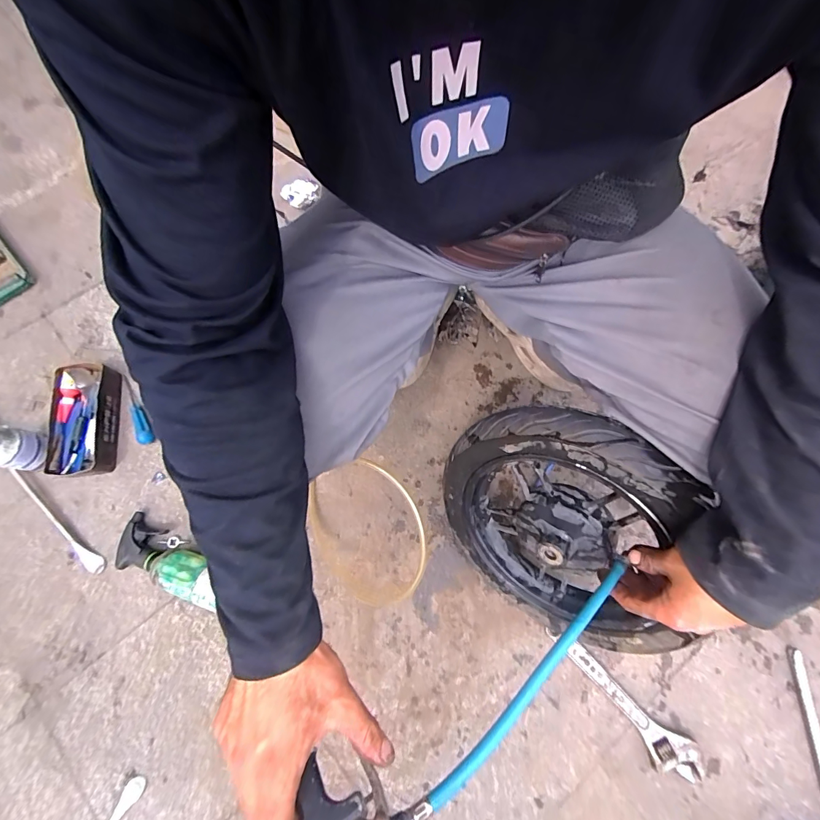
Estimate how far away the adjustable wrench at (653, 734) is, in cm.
60.6
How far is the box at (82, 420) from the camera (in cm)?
68.9
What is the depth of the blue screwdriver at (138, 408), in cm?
71.0
